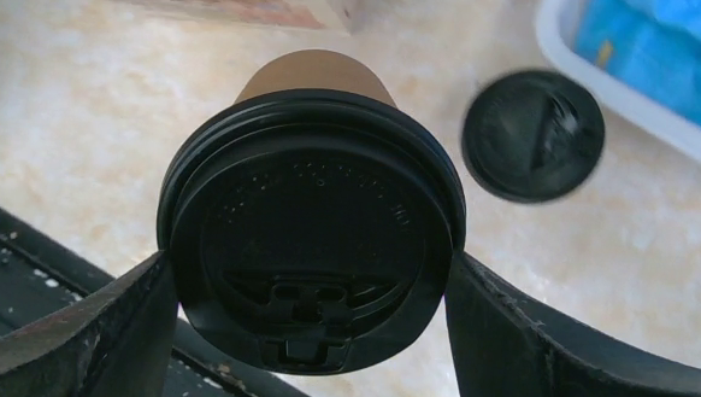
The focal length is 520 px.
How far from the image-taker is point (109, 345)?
9.1 centimetres

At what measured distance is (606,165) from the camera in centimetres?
42.3

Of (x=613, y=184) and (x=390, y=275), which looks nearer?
(x=390, y=275)

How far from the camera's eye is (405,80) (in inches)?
17.77

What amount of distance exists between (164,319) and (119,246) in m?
0.405

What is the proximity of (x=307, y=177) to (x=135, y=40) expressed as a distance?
1.452 ft

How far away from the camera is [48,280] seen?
0.495 metres

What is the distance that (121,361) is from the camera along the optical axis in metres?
0.095

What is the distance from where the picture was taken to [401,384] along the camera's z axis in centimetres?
44.1

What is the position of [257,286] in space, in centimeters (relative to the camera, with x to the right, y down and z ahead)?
(-2.6, 2.5, 14.6)

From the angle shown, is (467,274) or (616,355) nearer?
(616,355)

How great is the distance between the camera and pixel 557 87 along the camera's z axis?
332 mm

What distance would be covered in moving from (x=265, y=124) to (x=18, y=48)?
52.1 centimetres

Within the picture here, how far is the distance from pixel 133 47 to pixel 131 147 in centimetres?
9.8

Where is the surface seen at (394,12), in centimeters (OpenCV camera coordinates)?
(3.8, -16.3, 45.5)

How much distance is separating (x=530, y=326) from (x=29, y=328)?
88mm

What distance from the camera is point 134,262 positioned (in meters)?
0.484

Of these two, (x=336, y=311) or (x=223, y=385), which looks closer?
(x=336, y=311)

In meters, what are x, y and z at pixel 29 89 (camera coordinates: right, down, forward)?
(-0.326, -0.110, 0.510)

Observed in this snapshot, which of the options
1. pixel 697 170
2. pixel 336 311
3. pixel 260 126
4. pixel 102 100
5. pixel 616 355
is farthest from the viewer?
pixel 102 100

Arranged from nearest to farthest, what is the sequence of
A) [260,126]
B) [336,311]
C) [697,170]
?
1. [260,126]
2. [336,311]
3. [697,170]

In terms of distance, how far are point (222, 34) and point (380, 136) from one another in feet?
1.305

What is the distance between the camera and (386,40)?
45.5 cm
